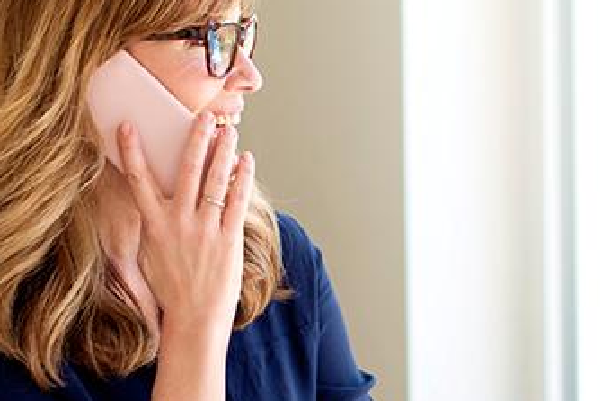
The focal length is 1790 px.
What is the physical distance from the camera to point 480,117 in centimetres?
292

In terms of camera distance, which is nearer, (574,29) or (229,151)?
(229,151)

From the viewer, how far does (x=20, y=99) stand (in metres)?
1.50

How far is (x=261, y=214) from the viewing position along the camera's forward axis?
5.34 ft

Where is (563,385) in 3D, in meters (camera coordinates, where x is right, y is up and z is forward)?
(0.43, -0.31, 2.94)

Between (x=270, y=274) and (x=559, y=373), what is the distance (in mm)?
1435

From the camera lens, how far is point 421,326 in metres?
2.87

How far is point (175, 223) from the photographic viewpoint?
1481mm

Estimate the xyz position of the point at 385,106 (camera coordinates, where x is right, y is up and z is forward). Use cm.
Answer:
(14, 15, 292)

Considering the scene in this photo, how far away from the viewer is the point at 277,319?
1.59 meters

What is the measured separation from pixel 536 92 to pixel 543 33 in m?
0.10

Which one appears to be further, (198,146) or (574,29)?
(574,29)

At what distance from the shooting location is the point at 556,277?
292cm

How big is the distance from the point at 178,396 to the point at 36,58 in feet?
1.01

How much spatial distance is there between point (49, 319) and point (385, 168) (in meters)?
1.51

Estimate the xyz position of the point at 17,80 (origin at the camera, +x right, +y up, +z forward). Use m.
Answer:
(-0.23, 0.10, 1.51)

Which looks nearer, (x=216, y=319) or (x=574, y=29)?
(x=216, y=319)

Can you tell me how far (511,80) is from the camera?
2.95 m

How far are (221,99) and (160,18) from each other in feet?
0.28

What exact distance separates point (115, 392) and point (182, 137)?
0.22 m

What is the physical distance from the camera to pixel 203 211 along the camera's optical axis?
1480 mm
